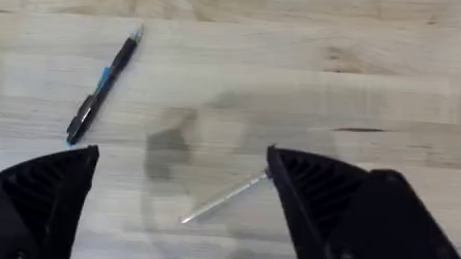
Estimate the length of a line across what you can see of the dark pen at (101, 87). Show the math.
True size ≈ 14.1 cm
Edges: (68, 142), (138, 28)
Size in pixels = √((138 − 68)² + (142 − 28)²) = 134 px
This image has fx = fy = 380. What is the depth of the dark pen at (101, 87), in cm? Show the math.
Depth = focal length × true size / size in pixels = 380 × 14.1 / 134 = 40.0 cm
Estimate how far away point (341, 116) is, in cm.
39.1
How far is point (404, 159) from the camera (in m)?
0.388
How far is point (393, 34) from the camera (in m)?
0.389
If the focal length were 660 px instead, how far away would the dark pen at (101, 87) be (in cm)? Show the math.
Depth = focal length × true size / size in pixels = 660 × 14.1 / 134 = 69.4 cm
